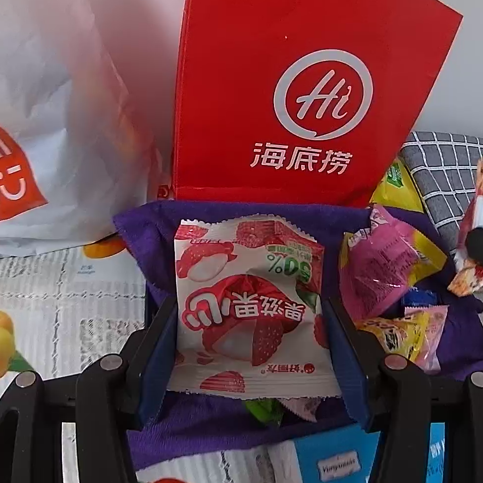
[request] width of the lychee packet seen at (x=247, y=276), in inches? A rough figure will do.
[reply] About 2 in, judging by the image.
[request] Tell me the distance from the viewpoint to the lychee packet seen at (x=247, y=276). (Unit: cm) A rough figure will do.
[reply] 11 cm or so.
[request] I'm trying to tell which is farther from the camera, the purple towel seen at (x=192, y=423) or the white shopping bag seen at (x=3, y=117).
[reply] It would be the purple towel.
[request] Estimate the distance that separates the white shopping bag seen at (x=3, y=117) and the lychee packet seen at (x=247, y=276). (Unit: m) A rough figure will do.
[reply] roughly 0.17 m
